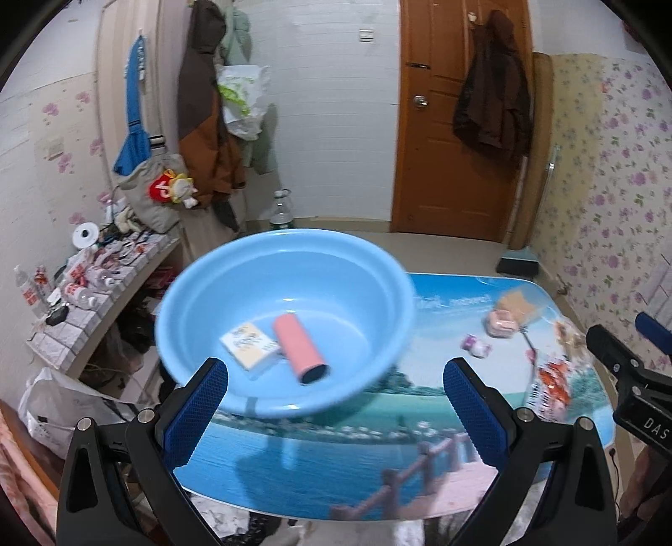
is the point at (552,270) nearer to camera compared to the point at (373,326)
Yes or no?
No
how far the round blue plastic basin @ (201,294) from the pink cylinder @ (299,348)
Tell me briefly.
Around 133 mm, point to point.
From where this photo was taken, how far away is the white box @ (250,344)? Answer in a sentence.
It's roughly 275 mm from the lens.
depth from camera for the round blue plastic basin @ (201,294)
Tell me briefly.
277 mm.
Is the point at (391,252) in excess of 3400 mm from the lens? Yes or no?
No
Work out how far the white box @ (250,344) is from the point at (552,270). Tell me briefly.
Approximately 1686 mm.
